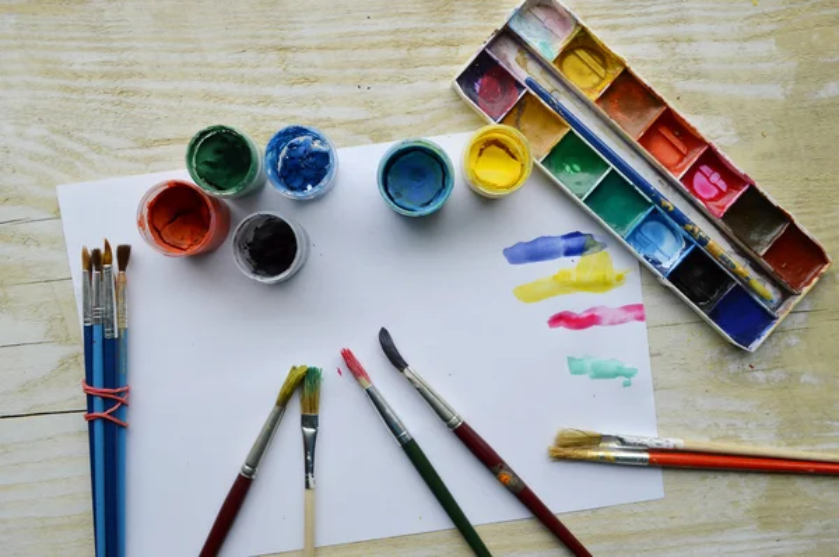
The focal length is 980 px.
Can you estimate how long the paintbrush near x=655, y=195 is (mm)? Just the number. 160
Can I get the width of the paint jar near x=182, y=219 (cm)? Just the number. 3.6
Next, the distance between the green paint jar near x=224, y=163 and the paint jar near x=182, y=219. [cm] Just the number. 3.5
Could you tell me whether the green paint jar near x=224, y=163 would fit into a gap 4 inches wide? yes
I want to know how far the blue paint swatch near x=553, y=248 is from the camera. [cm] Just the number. 48.0
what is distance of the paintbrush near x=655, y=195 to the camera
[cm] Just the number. 46.9
